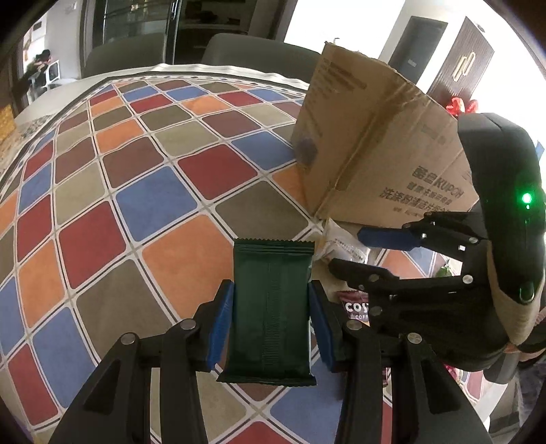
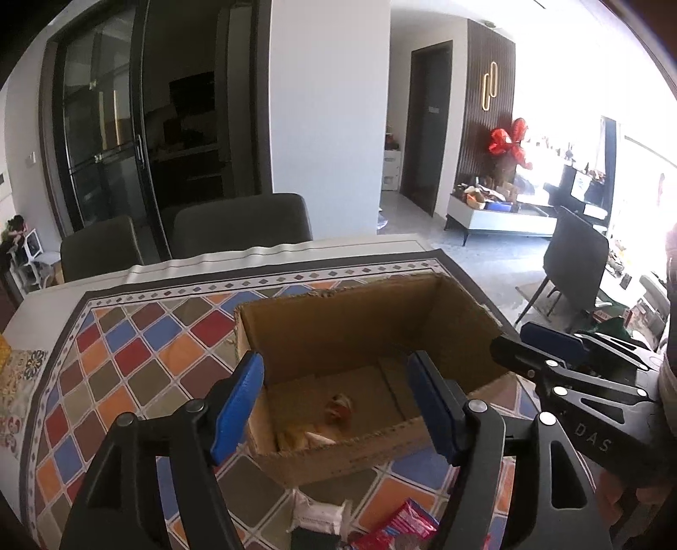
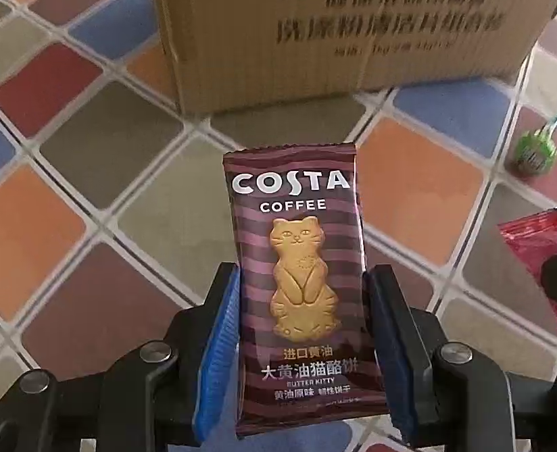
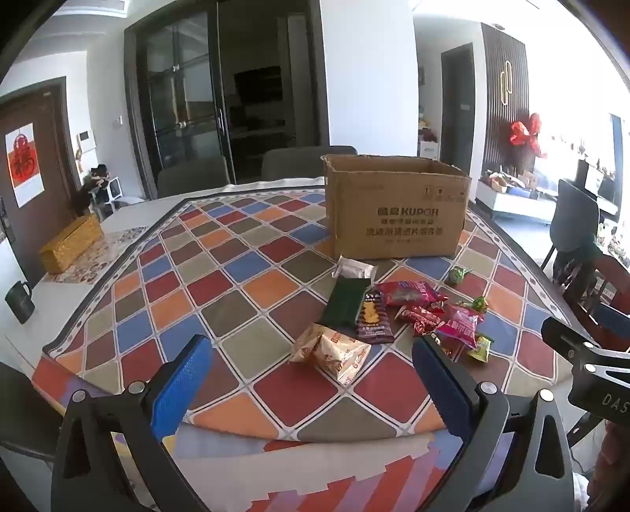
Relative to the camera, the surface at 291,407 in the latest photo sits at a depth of 207 millimetres.
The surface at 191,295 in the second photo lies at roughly 472 millimetres from the camera.
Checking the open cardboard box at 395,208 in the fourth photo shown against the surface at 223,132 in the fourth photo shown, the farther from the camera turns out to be the surface at 223,132 in the fourth photo shown.
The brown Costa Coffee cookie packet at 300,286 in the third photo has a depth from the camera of 119 millimetres.
